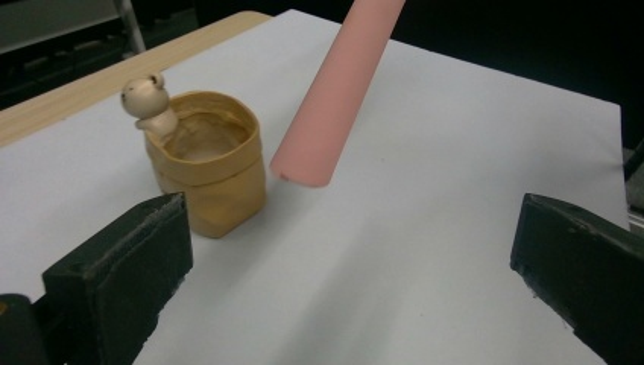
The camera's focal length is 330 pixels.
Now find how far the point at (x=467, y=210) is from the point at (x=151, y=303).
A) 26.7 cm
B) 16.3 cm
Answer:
A
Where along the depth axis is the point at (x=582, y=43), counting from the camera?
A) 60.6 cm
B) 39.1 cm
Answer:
A
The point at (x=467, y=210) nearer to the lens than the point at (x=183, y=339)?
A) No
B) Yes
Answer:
A
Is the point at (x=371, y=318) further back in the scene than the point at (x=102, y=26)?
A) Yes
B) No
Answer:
B
